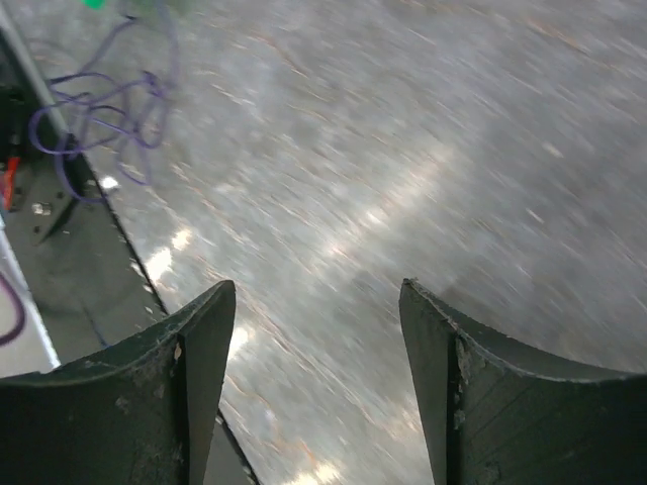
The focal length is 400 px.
How far does pixel (393, 280) sit from pixel (111, 148)?
A) 64 mm
B) 145 mm
C) 96 mm
D) 220 mm

D

Determine whether pixel (397, 36) is located at a distance greater than 240 mm from the camera.
A) Yes
B) No

B

Distance of pixel (447, 400) from the lens?
A) 204 mm
B) 96 mm

B

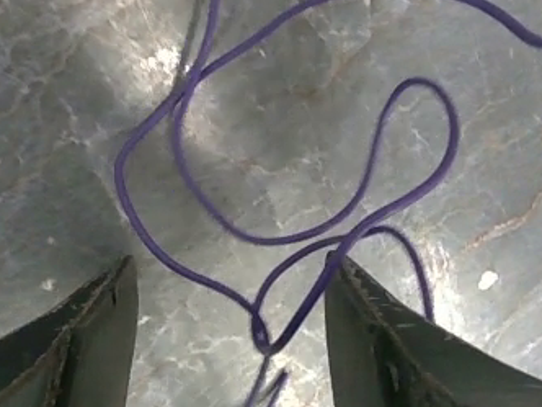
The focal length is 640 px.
How far does pixel (348, 406) sit from pixel (430, 313)?
A) 90 mm
B) 52 mm
C) 273 mm
D) 157 mm

A

Determine whether pixel (430, 313) is located at a distance greater than 100 mm from the camera.
A) No
B) Yes

B

Distance of pixel (384, 5) from the lens?
A) 157 mm
B) 107 mm
C) 230 mm

A

